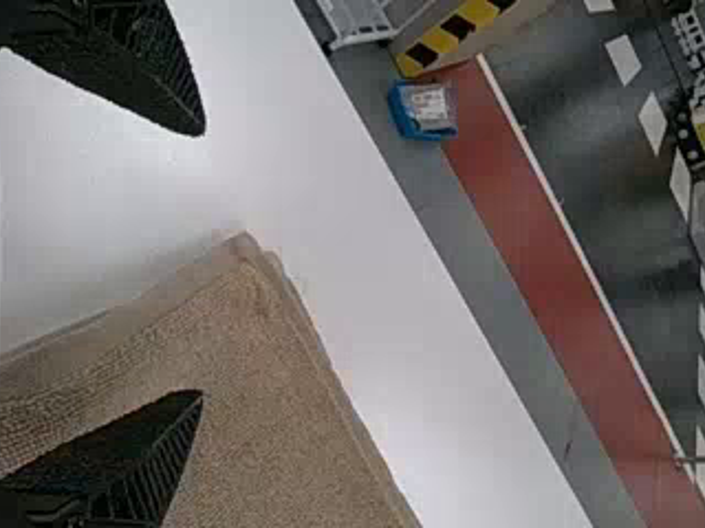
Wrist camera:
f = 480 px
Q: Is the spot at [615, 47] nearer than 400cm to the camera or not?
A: Nope
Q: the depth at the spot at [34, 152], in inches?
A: The spot at [34, 152] sits 9.7in from the camera.
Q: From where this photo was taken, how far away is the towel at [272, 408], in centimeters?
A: The range from the camera to the towel at [272, 408] is 27.6cm.
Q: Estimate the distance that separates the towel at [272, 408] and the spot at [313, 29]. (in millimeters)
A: Taking depth into account, the towel at [272, 408] and the spot at [313, 29] are 1686mm apart.
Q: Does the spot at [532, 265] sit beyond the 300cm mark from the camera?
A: Nope
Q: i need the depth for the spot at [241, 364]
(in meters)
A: The spot at [241, 364] lies at roughly 0.271m from the camera.
